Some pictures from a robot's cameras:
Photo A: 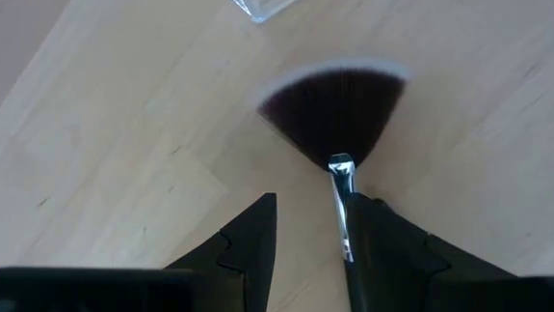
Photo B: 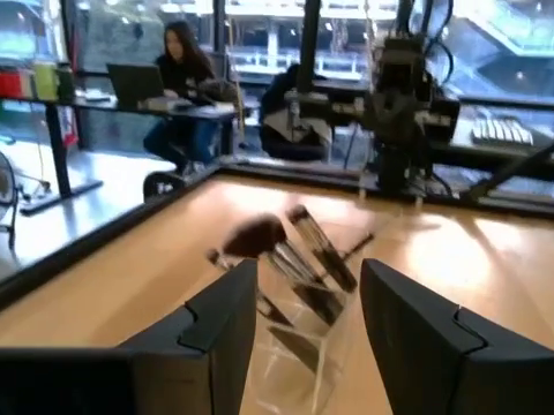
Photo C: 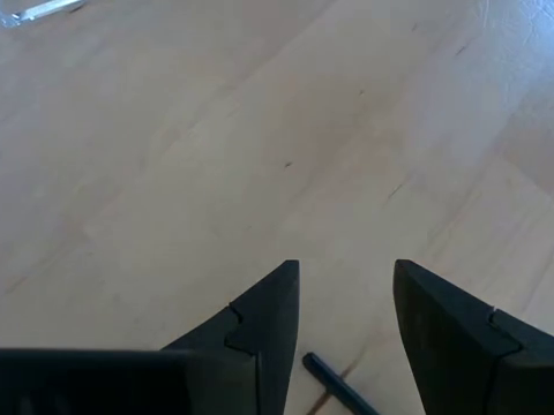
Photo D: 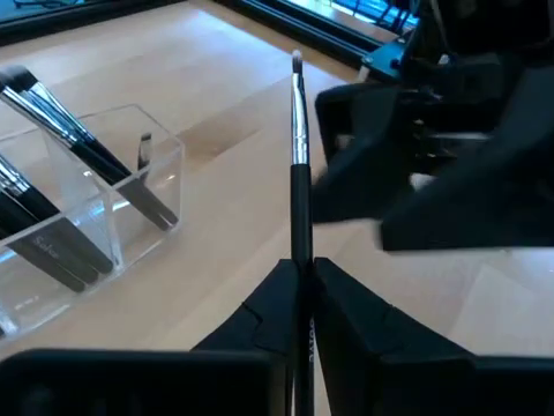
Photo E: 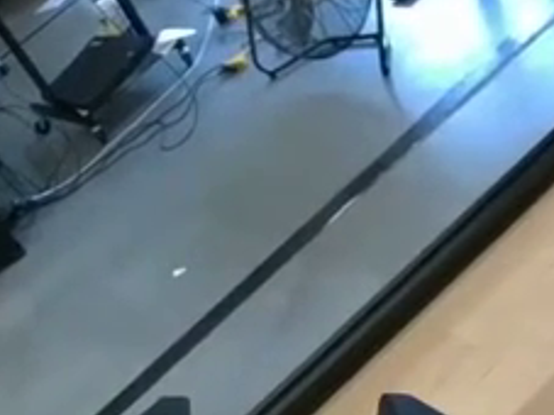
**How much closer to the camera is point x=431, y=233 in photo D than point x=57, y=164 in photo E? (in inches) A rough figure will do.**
137 inches

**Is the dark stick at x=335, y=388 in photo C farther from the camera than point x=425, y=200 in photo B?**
no

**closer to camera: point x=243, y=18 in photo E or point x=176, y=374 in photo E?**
point x=176, y=374 in photo E

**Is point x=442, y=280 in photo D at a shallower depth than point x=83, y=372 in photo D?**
no

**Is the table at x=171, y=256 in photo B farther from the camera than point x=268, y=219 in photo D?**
yes

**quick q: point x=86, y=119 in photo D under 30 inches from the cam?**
yes

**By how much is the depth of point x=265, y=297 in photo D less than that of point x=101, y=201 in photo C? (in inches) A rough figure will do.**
2 inches

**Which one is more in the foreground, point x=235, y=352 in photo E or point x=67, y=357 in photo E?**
point x=235, y=352 in photo E

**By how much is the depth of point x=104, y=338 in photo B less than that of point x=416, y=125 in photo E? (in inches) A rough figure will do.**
87 inches

